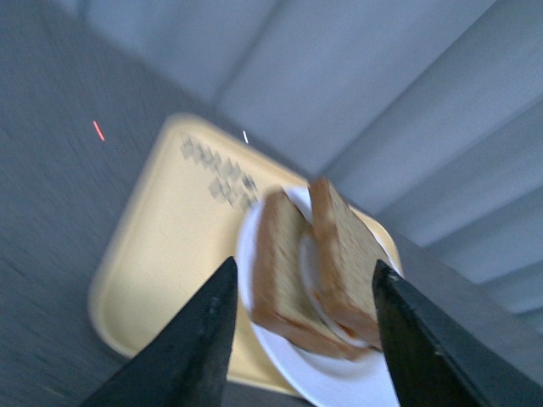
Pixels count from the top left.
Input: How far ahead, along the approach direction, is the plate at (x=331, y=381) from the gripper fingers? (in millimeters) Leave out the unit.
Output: 82
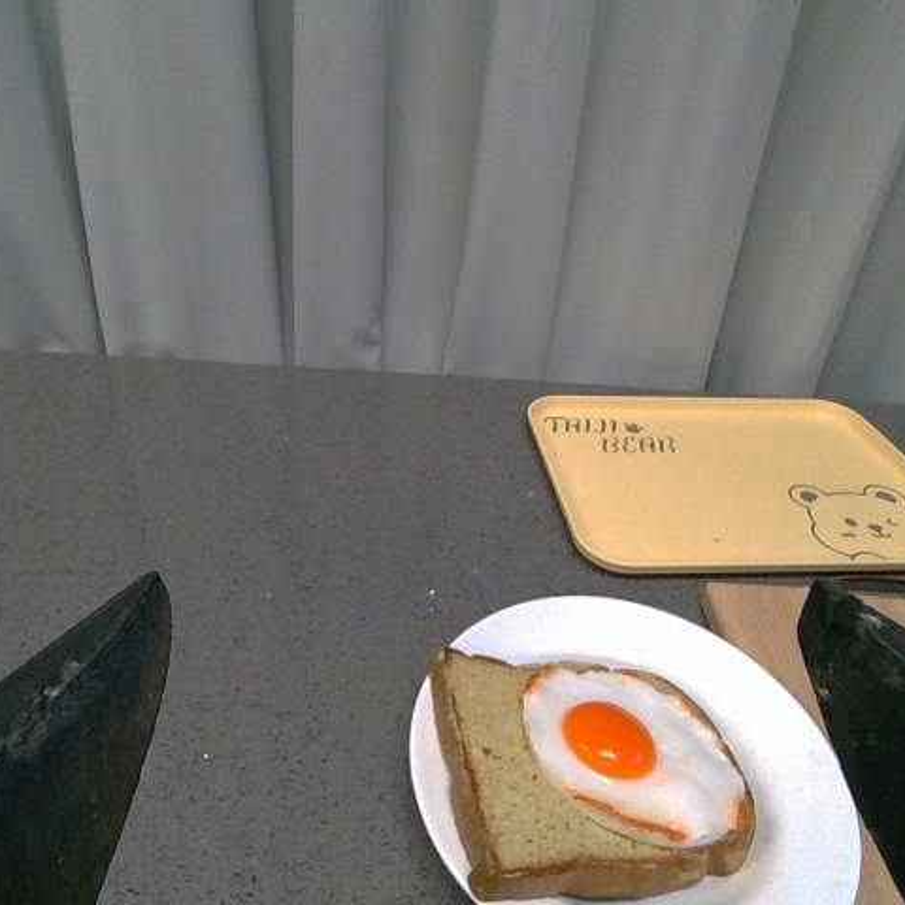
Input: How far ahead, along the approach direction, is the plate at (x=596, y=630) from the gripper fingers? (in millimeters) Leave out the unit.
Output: 240
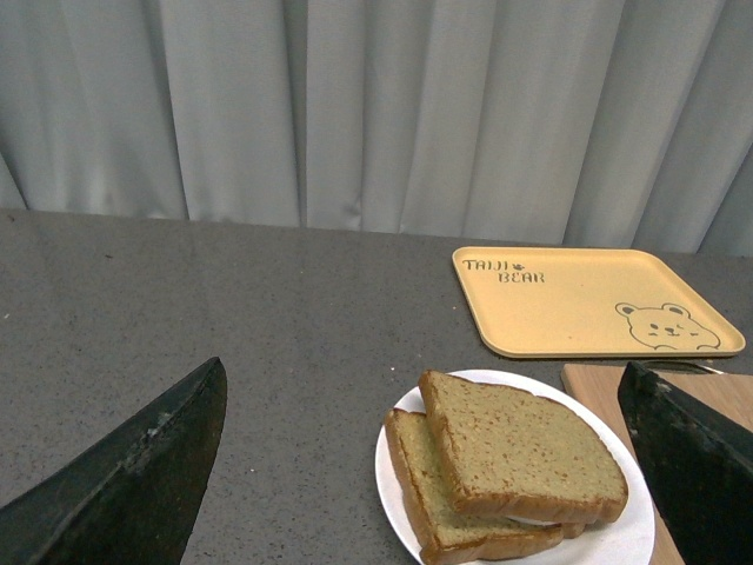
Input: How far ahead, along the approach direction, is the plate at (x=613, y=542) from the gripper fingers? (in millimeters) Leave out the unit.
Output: 109
